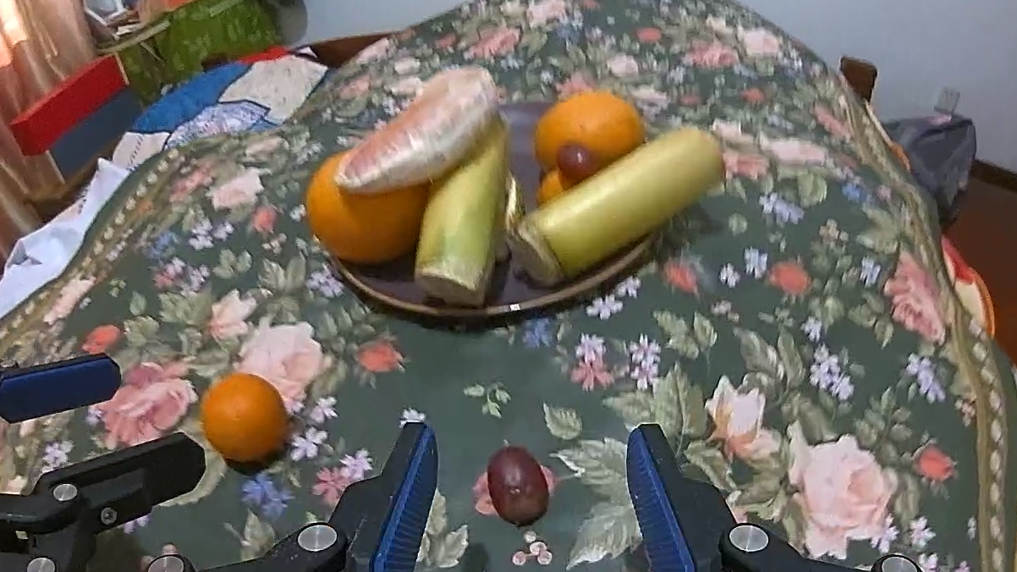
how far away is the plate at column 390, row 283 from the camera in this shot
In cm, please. 25.6 cm.
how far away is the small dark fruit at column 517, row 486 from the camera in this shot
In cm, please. 16.9 cm.
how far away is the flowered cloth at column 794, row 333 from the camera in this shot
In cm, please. 22.6 cm.
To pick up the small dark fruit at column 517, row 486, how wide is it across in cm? 2.0 cm.
